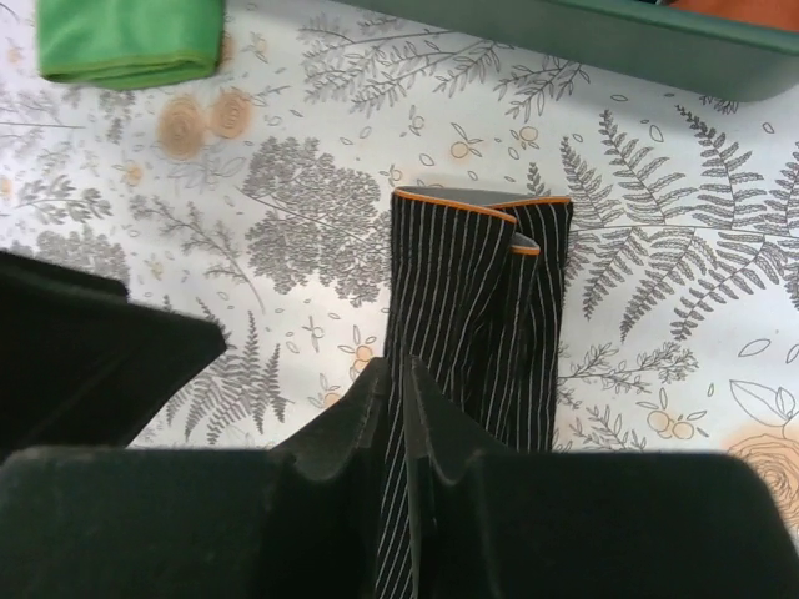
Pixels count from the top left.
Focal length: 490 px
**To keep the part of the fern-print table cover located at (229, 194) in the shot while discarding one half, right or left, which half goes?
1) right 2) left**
1) right

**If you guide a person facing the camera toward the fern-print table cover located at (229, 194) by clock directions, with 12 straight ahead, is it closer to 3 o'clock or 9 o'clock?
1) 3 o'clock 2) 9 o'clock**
1) 3 o'clock

